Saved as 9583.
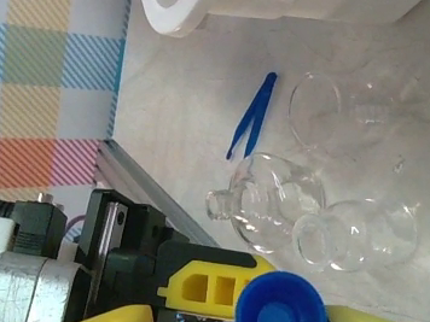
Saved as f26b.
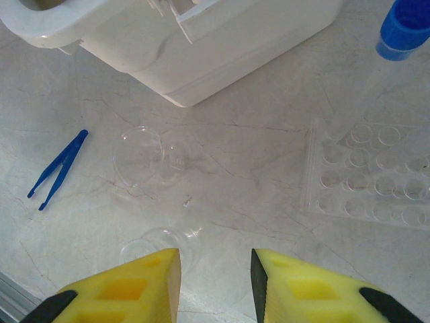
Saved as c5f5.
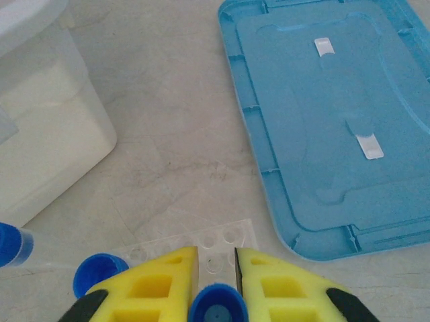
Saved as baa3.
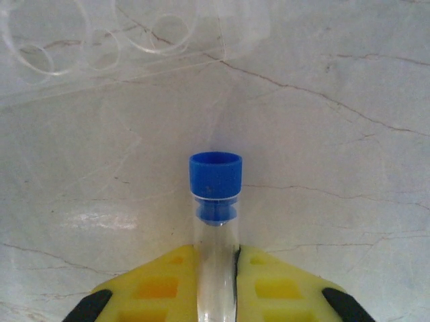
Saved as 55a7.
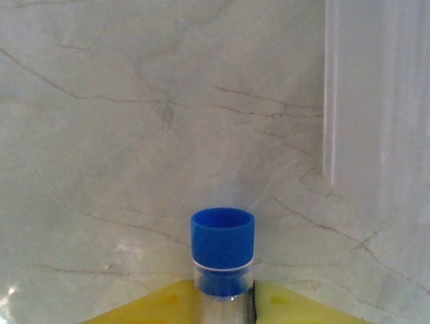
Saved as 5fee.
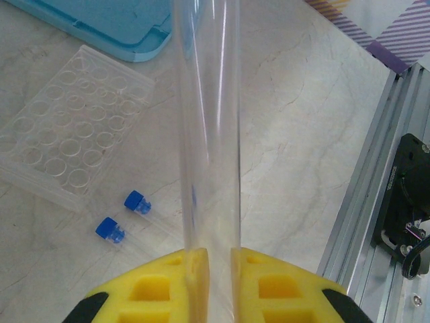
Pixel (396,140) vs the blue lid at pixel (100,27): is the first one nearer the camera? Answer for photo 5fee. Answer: No
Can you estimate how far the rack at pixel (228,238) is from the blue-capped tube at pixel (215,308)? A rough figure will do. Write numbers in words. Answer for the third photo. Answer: Eighteen centimetres
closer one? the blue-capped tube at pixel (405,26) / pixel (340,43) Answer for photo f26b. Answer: The blue-capped tube at pixel (405,26)
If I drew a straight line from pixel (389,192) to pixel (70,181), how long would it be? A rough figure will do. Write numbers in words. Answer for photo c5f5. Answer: Thirty-one centimetres
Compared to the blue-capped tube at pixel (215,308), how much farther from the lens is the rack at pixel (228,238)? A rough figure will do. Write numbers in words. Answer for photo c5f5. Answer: Seventeen centimetres
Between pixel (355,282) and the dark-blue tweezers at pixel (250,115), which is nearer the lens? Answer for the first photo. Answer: Pixel (355,282)
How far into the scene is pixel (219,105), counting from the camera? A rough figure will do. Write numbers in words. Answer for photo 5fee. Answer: Thirty-one centimetres
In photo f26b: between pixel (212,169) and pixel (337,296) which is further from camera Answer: Pixel (212,169)
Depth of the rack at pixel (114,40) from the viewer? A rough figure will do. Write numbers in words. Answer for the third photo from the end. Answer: Seven centimetres
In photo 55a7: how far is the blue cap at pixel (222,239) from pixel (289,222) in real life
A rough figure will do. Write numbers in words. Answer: Two centimetres
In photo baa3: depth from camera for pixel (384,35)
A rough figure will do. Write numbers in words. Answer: Eight centimetres
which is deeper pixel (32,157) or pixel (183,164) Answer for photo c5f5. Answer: Pixel (183,164)
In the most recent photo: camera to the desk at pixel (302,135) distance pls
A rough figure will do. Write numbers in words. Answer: Thirty-three centimetres
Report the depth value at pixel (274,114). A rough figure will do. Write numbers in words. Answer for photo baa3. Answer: Eight centimetres
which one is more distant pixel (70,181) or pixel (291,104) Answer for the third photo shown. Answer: Pixel (291,104)
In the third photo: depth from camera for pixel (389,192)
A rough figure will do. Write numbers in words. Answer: Twenty-five centimetres
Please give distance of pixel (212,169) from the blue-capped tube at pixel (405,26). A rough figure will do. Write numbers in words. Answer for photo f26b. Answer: Twenty centimetres
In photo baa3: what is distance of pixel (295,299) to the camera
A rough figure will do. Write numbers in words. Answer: Six centimetres
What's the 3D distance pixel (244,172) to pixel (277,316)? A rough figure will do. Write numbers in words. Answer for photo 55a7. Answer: Four centimetres
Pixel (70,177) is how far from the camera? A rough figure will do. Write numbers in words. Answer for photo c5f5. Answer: Twenty-five centimetres
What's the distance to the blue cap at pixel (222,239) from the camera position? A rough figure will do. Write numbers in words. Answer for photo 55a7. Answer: Eight centimetres
